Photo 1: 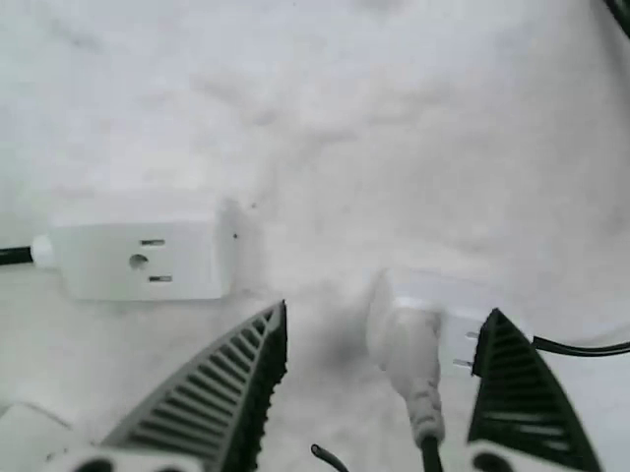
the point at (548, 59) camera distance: 12.6 centimetres
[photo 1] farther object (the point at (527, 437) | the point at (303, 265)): the point at (303, 265)
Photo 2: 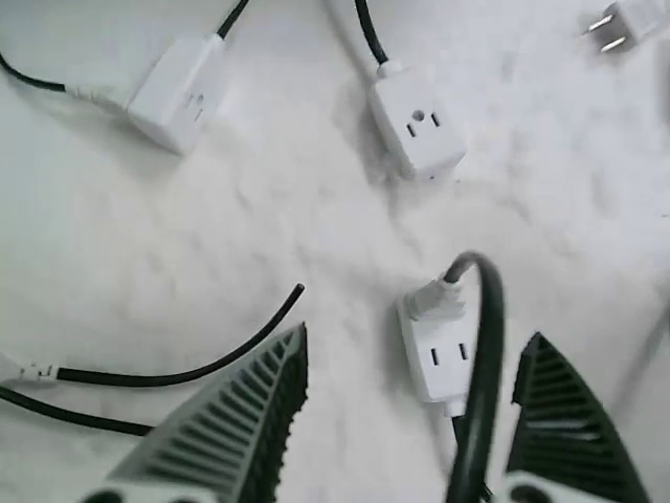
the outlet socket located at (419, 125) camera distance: 21.2 centimetres
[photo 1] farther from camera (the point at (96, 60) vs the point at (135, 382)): the point at (135, 382)
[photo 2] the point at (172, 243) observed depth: 22.1 centimetres
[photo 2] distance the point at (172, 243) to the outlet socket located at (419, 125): 12.5 centimetres
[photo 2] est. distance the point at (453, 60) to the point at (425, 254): 9.3 centimetres
